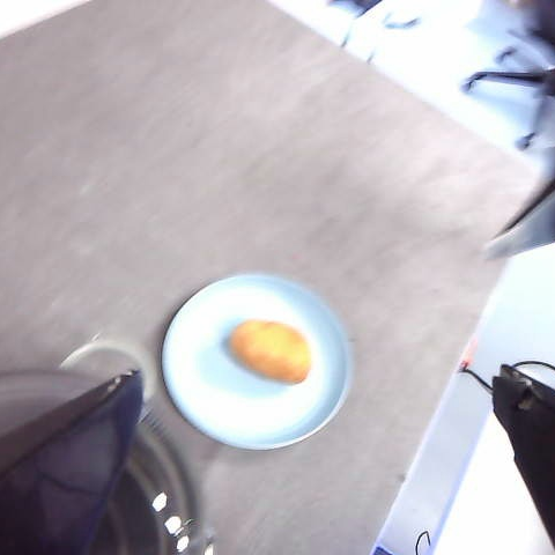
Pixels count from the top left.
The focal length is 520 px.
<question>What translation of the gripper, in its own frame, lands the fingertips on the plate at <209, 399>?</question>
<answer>11.2 centimetres left, 23.0 centimetres down, 35.0 centimetres forward</answer>
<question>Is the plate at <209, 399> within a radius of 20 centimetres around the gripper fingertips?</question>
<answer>No</answer>
